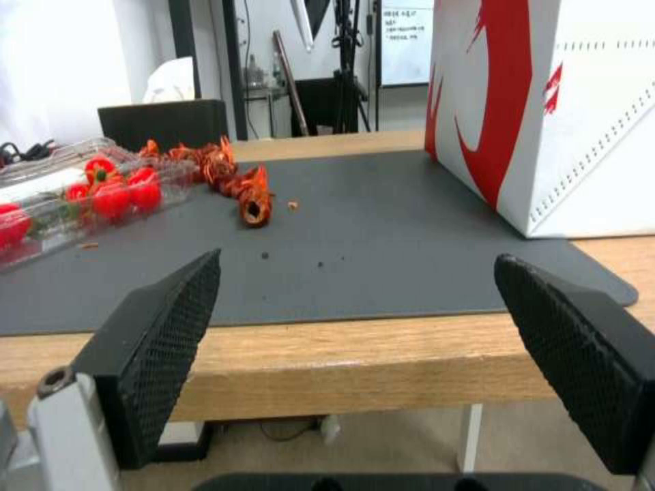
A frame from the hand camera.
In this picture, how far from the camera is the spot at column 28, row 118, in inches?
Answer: 30.5 inches
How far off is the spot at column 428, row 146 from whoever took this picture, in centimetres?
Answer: 48.3 centimetres
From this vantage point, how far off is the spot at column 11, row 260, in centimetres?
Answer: 26.1 centimetres
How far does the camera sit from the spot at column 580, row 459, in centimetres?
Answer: 97.3 centimetres
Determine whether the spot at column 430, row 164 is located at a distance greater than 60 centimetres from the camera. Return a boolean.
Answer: false
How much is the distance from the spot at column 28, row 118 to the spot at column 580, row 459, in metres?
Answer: 1.633 metres
